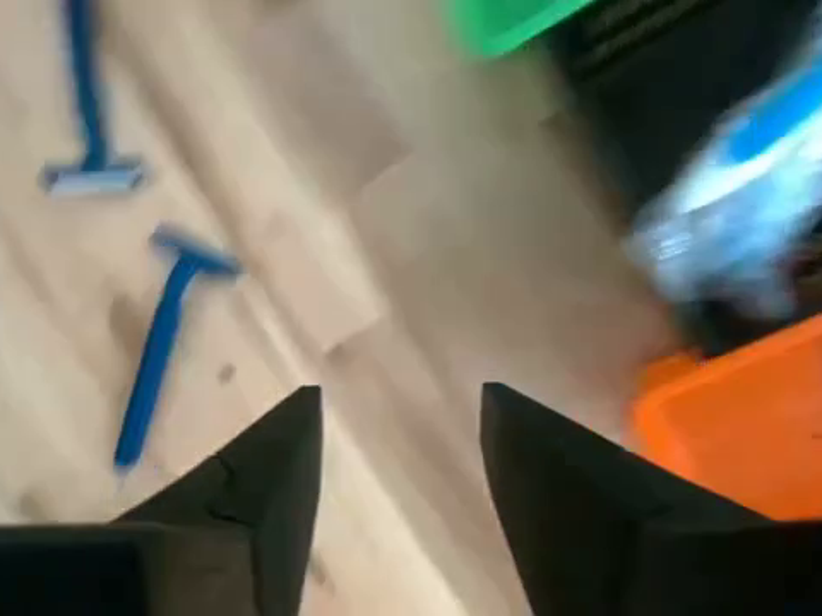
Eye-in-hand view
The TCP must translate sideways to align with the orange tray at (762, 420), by 141 millimeters right.
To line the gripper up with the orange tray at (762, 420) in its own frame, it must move 55 millimeters down.
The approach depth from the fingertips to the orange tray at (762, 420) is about 83 millimeters.
